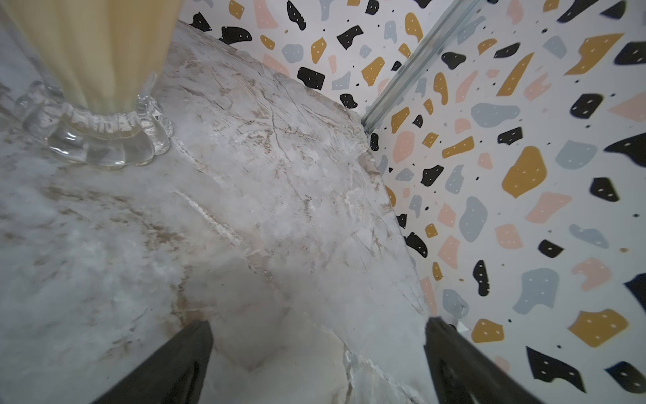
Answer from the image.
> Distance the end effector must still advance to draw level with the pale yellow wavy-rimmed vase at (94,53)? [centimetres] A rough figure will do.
7 cm.
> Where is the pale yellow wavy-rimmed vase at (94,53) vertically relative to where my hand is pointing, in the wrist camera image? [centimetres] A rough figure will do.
10 cm up.
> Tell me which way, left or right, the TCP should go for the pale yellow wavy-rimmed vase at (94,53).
Left.
